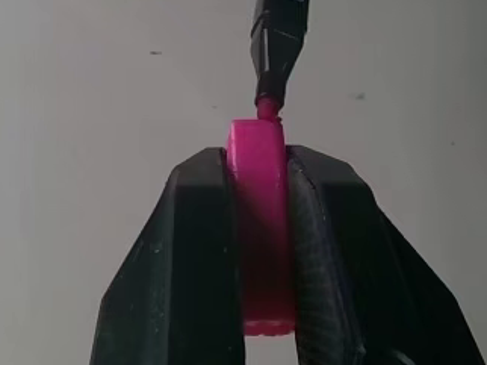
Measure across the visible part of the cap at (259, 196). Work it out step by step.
True span ≈ 3.2 cm
Edges: (252, 120), (274, 333)
Span in pixels = √((274 - 252)² + (333 - 120)²) = 214 px
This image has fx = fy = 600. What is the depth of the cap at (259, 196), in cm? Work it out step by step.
Distance from the camera = focal length × true span / span in pixels = 600 × 3.2 / 214 = 9.0 cm
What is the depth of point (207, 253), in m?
0.068
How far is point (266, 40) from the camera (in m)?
0.110
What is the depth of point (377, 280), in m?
0.065
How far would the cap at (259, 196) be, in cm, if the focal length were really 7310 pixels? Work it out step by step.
Distance from the camera = focal length × true span / span in pixels = 7310 × 3.2 / 214 = 109.3 cm
